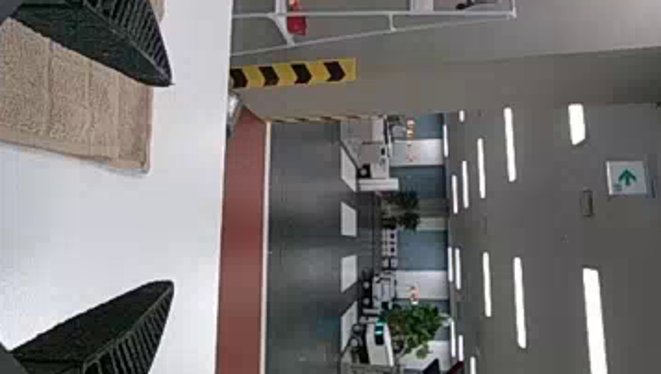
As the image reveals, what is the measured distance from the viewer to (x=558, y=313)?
446.4 centimetres

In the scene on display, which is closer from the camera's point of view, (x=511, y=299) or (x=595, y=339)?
(x=595, y=339)

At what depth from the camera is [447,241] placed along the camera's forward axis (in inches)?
545.15

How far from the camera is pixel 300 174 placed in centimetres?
425.3

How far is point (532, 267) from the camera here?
531.2 centimetres

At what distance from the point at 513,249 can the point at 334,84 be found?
501.8 cm

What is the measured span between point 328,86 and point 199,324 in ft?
6.674

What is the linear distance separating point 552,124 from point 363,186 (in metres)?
5.271

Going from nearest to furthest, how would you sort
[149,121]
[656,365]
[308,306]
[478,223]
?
[149,121] < [656,365] < [308,306] < [478,223]

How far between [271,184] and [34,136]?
3.068 m

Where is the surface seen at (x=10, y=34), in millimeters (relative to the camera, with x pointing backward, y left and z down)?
(-247, 200, -96)

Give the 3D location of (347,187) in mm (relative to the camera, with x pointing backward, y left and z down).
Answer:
(-7392, -304, 14)

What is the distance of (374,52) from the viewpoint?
213.0cm

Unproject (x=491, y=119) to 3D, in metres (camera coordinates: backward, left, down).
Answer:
(-7.521, -3.026, -1.273)

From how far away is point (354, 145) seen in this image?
7928 mm

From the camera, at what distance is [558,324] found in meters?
4.473

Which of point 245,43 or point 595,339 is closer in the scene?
point 245,43

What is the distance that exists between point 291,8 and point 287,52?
24.4 cm

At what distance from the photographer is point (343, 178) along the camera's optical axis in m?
7.097

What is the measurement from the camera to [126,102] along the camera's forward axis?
0.355 m

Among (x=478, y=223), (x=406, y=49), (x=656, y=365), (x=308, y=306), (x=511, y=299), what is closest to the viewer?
(x=406, y=49)

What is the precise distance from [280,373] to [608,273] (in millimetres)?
2877

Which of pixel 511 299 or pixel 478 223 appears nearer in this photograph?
pixel 511 299
